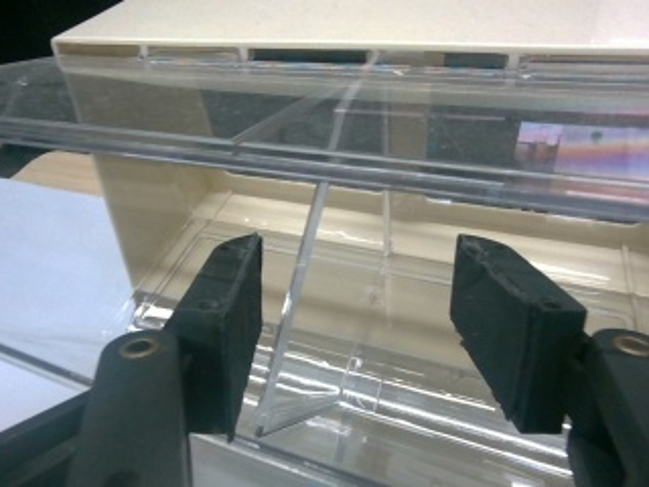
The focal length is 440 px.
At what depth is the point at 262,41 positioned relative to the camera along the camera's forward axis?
15.6 centimetres

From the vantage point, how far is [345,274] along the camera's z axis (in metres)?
0.257

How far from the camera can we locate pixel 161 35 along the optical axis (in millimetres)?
170

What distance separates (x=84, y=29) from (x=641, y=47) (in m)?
0.204

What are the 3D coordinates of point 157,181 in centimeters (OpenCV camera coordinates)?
(-9.8, -3.6, 25.7)

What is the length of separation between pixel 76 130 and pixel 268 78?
5.7 cm

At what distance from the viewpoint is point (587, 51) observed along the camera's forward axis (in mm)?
126

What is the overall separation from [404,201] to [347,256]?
0.154 feet

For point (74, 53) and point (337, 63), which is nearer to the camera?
point (337, 63)

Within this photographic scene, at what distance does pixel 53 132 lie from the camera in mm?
83

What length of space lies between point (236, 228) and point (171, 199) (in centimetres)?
4.4

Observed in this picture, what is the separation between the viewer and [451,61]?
14.1cm

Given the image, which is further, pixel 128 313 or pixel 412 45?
pixel 128 313

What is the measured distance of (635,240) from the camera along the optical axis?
0.230 m

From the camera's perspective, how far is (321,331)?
23.5 cm

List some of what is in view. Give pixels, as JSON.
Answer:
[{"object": "clear drawer", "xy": [195, 122]}, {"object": "thin clear rib", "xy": [297, 281]}]

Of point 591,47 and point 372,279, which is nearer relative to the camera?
point 591,47

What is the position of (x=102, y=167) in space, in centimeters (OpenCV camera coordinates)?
(-11.1, -3.8, 21.8)
